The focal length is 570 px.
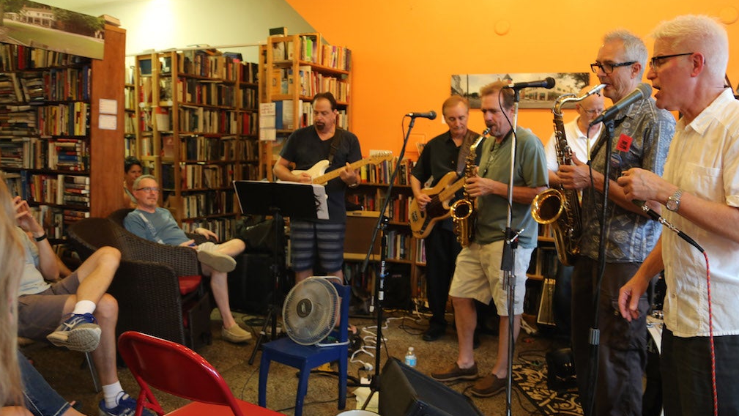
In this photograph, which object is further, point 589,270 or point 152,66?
point 152,66

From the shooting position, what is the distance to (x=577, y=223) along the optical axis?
2.56 m

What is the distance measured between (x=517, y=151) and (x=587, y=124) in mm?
706

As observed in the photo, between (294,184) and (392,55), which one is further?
(392,55)

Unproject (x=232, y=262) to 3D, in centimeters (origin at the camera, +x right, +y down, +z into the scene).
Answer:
(-99, 40, 418)

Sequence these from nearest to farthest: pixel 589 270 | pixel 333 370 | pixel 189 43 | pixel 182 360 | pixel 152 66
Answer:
pixel 182 360, pixel 589 270, pixel 333 370, pixel 152 66, pixel 189 43

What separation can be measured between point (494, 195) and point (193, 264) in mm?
2101

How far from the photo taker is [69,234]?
362 cm

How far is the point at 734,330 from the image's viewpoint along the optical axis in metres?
1.50

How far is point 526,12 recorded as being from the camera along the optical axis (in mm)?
5067

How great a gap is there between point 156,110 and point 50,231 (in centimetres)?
224

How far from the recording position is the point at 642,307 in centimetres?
221

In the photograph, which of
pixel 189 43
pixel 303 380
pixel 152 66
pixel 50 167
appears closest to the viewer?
pixel 303 380

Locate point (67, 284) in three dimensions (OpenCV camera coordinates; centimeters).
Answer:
(-161, 41, 311)

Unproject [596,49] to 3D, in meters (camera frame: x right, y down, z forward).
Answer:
(1.95, -1.36, 4.83)

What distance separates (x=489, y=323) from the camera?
4.43m

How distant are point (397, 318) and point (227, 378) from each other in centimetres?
175

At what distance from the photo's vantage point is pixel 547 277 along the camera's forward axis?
14.6 feet

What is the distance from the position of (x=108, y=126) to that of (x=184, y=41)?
4889 millimetres

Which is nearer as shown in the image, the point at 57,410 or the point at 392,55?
the point at 57,410

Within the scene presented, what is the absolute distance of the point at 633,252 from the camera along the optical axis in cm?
222

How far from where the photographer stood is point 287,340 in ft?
10.1

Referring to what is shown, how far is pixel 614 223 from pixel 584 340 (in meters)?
0.58
